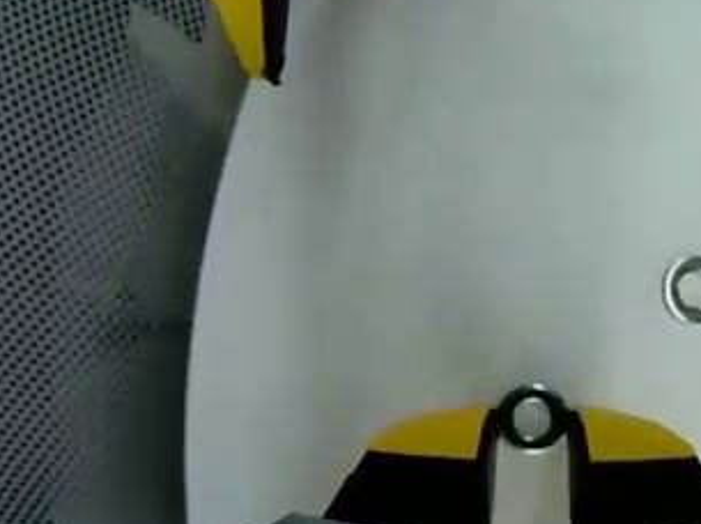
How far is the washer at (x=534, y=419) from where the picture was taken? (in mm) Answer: Around 118 mm
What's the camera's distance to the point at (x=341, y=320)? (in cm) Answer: Around 14.2 cm
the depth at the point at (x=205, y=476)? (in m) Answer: Around 0.149 m
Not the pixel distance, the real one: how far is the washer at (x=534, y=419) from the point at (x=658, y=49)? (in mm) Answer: Around 124 mm
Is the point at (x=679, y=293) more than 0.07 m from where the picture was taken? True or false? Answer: True
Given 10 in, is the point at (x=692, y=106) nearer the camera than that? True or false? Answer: True
